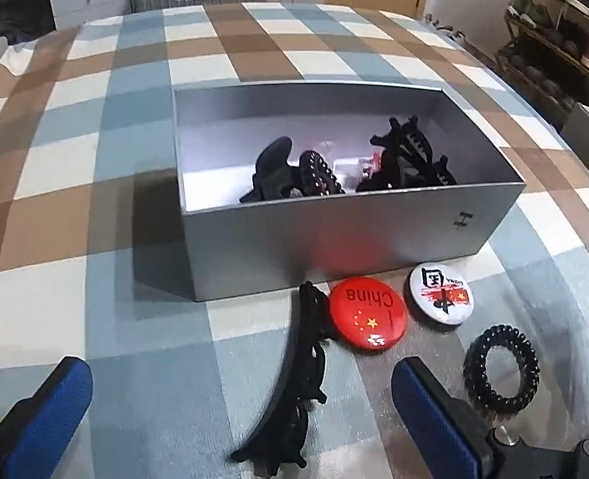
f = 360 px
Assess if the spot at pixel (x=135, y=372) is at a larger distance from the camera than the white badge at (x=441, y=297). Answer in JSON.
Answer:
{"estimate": false}
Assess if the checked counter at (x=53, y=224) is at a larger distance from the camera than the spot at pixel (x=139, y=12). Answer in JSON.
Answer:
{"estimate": false}
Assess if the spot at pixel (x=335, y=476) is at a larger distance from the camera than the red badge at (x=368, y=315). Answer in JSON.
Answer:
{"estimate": false}
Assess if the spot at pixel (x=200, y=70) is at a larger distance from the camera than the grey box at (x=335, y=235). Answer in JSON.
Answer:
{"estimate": true}
